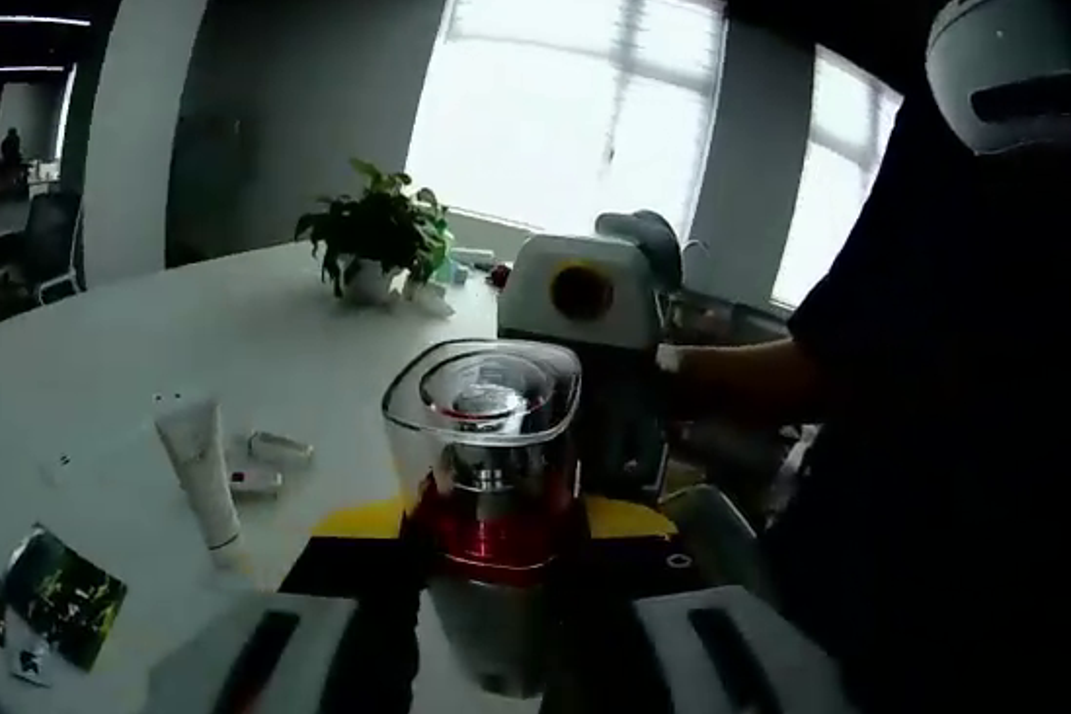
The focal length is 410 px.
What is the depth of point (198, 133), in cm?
263.9
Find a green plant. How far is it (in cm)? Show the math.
Pixel: (395, 229)
Opposite edges: (333, 283), (411, 193)
Size in pixels = √((411 - 333)² + (283 - 193)²) = 119 px
Real size ≈ 30.5 cm
Depth = focal length × real size / size in pixels = 410 × 30.5 / 119 = 105.1 cm
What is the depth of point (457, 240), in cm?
251.8
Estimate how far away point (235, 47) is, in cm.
245.8
